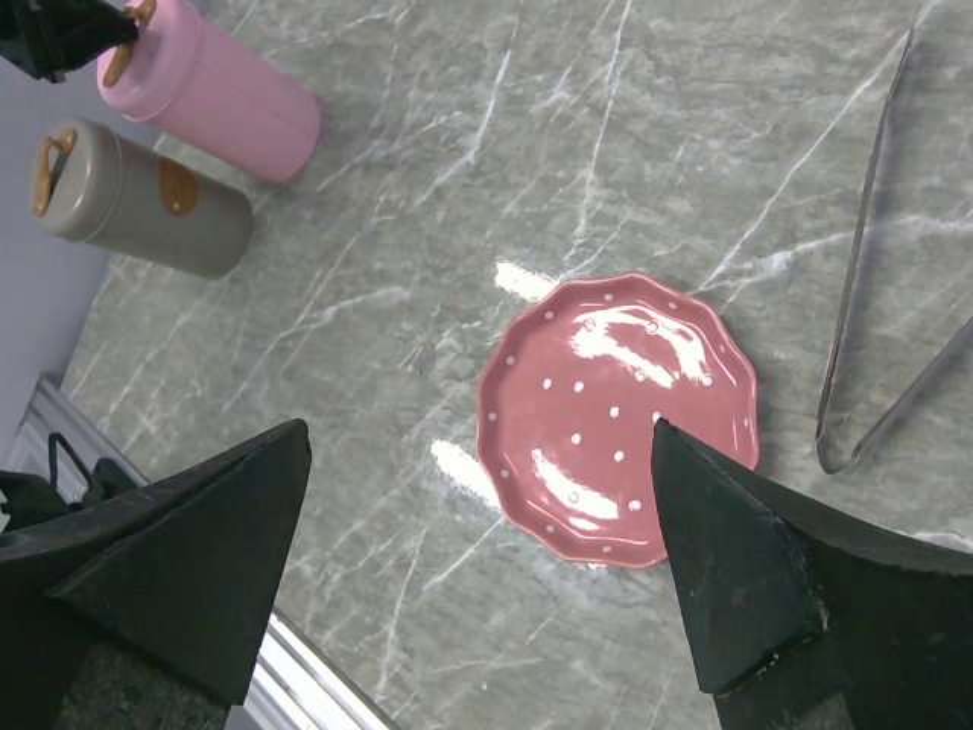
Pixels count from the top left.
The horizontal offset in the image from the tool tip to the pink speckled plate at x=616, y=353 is 8.6 centimeters to the right.
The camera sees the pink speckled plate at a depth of 41.7 centimeters.
